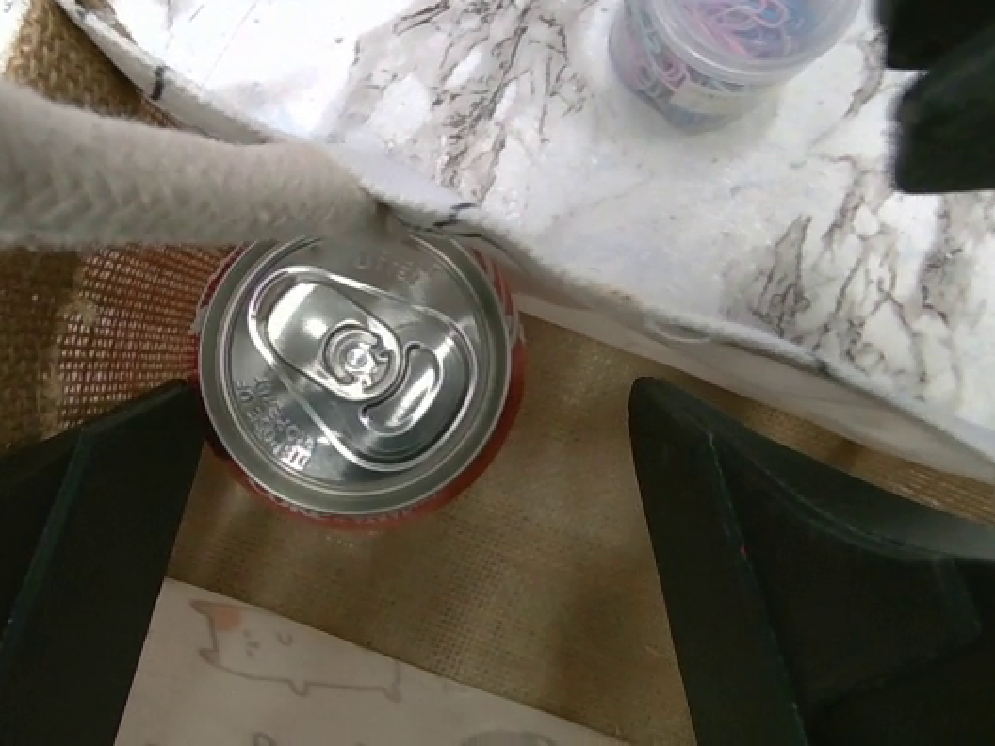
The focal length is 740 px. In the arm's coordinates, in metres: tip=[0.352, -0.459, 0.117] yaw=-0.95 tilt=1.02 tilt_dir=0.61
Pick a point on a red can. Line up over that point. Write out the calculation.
Red can: pixel (358, 375)
Where the gripper would land: (414, 395)
Offset right in the picture ≈ -0.009 m
Offset up in the picture ≈ 0.003 m
Picture right, in the arm's axes = (cos(yaw), sin(yaw)) = (cos(-0.95), sin(-0.95)) = (0.582, -0.813)
Picture up, in the arm's axes = (-sin(yaw), cos(yaw)) = (0.813, 0.582)
Move = offset right × picture right + offset up × picture up = -0.009 × (0.582, -0.813) + 0.003 × (0.813, 0.582) = (-0.003, 0.009) m
Goal = tip + move = (0.352, -0.459) + (-0.003, 0.009) = (0.349, -0.450) m
Distance to move = √((-0.003)² + 0.009²) = 0.009 m
Lined up before moving (within 0.02 m)? 0.009 < 0.02, so yes
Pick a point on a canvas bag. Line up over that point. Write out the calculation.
Canvas bag: pixel (594, 520)
Where the gripper would land: (414, 395)
Offset right in the picture ≈ 0.056 m
Offset up in the picture ≈ -0.039 m
Picture right, in the arm's axes = (cos(yaw), sin(yaw)) = (cos(-0.95), sin(-0.95)) = (0.582, -0.813)
Picture up, in the arm's axes = (-sin(yaw), cos(yaw)) = (0.813, 0.582)
Move = offset right × picture right + offset up × picture up = 0.056 × (0.582, -0.813) + (-0.039) × (0.813, 0.582) = (0.001, -0.068) m
Goal = tip + move = (0.352, -0.459) + (0.001, -0.068) = (0.353, -0.527) m
Distance to move = √(0.001² + (-0.068)²) = 0.068 m
Lined up before moving (within 0.02 m)? 0.068 ≥ 0.02, so no
